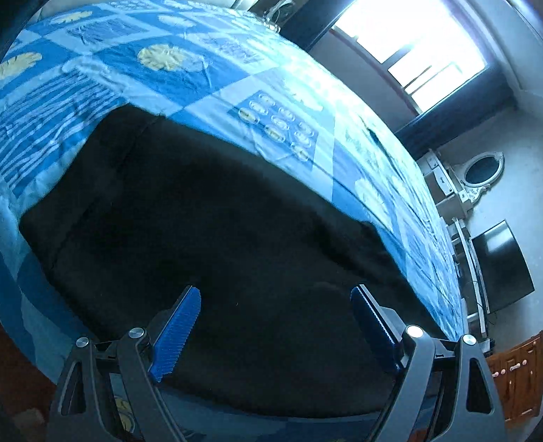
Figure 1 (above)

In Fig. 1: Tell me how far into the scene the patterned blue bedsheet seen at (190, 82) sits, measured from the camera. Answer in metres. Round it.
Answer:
0.27 m
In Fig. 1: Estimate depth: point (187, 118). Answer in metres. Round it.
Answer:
0.23 m
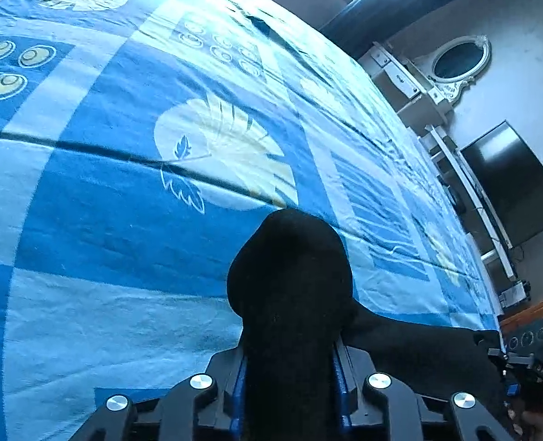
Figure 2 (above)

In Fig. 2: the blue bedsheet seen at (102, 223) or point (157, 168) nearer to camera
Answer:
The blue bedsheet seen at (102, 223)
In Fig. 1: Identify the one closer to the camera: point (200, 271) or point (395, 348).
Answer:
Point (395, 348)
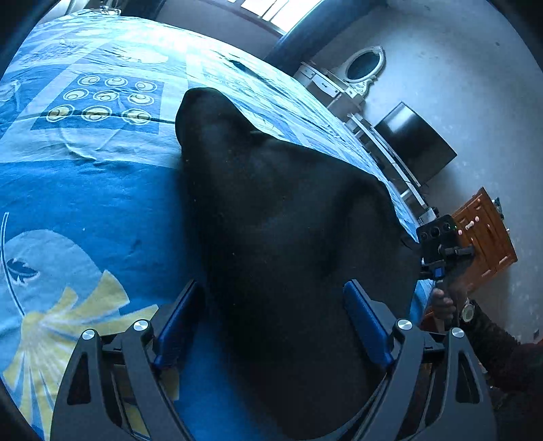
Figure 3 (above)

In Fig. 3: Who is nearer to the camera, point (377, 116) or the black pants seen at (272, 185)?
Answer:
The black pants seen at (272, 185)
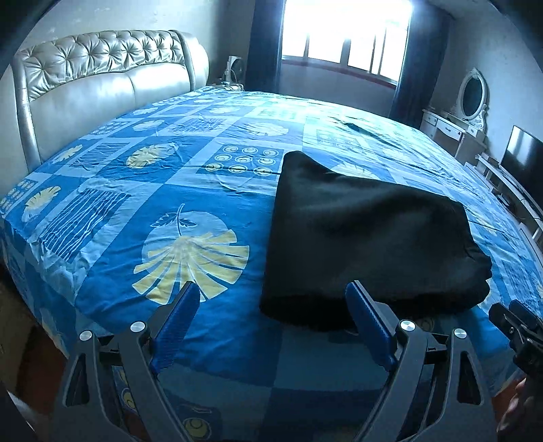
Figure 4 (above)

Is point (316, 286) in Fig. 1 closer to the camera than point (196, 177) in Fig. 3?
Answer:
No
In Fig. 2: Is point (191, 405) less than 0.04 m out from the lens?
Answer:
No
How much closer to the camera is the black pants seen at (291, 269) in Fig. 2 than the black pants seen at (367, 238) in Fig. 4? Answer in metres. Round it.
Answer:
0.08 m
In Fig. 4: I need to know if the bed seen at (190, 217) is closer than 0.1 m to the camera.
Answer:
No
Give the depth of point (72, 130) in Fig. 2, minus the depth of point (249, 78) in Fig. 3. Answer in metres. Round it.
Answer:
-0.39 m
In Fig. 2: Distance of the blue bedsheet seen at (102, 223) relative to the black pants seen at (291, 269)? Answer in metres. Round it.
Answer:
0.09 m
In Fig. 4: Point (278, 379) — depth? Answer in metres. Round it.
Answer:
0.12 m
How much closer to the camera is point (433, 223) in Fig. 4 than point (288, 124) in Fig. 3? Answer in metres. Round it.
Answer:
0.20 m
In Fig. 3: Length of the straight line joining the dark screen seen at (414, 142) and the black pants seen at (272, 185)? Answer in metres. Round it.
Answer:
2.10 m
